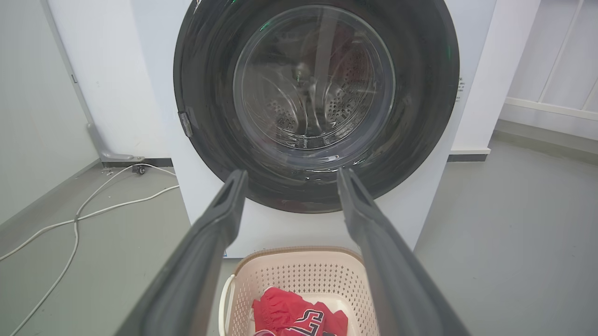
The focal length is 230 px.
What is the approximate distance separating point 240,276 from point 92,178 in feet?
3.561

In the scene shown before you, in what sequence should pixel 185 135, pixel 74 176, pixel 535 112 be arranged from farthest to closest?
pixel 535 112
pixel 74 176
pixel 185 135

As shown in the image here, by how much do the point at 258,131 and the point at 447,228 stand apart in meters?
0.745

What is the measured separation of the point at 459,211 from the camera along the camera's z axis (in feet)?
2.829

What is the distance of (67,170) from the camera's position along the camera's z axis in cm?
95.5

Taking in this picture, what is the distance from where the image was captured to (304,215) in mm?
574

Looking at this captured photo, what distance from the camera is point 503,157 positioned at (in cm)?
121.3

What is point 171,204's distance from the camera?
92.6 cm

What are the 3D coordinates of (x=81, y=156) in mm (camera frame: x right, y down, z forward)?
(-985, -27, 1024)

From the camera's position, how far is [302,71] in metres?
0.442

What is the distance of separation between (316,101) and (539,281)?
0.806 m

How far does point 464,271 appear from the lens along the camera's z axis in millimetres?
644

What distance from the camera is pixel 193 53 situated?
1.234ft

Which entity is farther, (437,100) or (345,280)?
(345,280)

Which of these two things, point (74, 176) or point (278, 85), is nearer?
point (278, 85)

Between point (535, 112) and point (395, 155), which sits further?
point (535, 112)

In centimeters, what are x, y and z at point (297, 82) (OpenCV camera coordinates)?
(0.2, -15.7, 45.5)

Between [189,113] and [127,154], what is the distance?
0.997m

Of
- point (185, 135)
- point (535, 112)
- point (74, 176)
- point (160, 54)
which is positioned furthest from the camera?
point (535, 112)

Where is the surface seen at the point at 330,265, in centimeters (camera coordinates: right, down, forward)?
(8.1, 24.9, 55.1)

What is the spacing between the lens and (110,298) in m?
0.587

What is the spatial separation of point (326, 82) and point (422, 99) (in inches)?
6.98

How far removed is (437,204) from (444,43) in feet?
2.416
